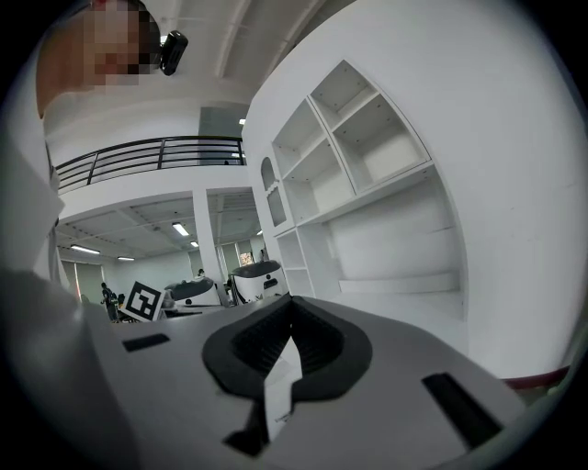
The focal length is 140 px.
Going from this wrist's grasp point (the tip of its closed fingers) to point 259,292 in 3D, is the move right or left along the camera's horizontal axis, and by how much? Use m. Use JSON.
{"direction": "left", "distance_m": 0.329}

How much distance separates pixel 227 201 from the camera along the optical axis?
2.657 m

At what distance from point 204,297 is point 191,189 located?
1.624m

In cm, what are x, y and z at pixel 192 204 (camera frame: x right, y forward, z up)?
(-212.9, 249.2, 54.7)

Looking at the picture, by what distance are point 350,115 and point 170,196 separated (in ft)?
8.198

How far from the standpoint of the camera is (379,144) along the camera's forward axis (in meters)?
0.570

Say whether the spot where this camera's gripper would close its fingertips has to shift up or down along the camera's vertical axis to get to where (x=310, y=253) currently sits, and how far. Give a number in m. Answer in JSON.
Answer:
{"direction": "down", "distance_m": 0.087}

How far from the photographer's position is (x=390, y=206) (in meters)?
0.615

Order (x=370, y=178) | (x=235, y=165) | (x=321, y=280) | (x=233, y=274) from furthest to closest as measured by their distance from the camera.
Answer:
(x=235, y=165) → (x=233, y=274) → (x=321, y=280) → (x=370, y=178)

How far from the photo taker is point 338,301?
29.47 inches

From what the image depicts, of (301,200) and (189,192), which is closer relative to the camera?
(301,200)

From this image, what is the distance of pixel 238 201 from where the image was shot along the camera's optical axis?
2.821 metres

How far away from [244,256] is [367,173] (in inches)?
218.09

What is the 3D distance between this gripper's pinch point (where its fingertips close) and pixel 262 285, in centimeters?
132.0

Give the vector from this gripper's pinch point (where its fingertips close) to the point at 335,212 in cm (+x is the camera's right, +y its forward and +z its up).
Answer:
(21.8, 57.3, 14.3)

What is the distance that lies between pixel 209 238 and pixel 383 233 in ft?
6.550

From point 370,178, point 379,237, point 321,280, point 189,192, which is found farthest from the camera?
point 189,192

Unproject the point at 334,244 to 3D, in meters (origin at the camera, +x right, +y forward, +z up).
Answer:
(0.290, 0.959, -0.102)

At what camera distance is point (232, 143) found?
2.515 meters

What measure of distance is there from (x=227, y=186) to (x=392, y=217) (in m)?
2.233

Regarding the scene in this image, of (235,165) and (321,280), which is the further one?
(235,165)

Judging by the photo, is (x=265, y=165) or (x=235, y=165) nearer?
(x=265, y=165)

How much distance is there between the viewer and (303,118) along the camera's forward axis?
732 mm

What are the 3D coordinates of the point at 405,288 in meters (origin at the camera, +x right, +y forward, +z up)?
(0.564, 0.557, -0.296)

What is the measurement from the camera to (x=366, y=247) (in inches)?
30.13

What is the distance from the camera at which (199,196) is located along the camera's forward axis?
5.943 ft

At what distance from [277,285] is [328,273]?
74.0cm
